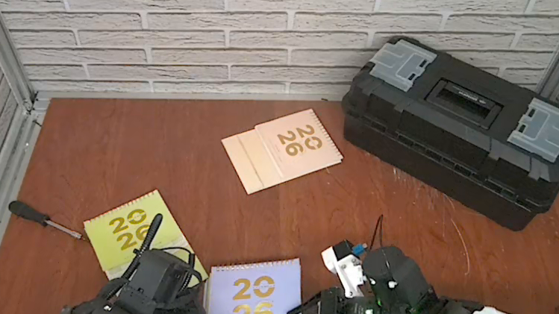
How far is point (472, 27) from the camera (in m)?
1.13
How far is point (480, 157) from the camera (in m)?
0.94
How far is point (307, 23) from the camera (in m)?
1.13
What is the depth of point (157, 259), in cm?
68.2
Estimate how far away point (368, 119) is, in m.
1.05
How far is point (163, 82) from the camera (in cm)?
124.7
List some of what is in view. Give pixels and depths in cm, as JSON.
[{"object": "pink 2026 desk calendar", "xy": [262, 155], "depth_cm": 112.1}, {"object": "black handled screwdriver", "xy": [34, 215], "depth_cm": 103.1}, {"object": "black plastic toolbox", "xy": [507, 154], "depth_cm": 92.2}]
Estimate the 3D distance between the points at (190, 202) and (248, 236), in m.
0.14
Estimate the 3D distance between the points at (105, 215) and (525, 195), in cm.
75.6
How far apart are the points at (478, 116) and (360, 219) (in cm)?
28.5
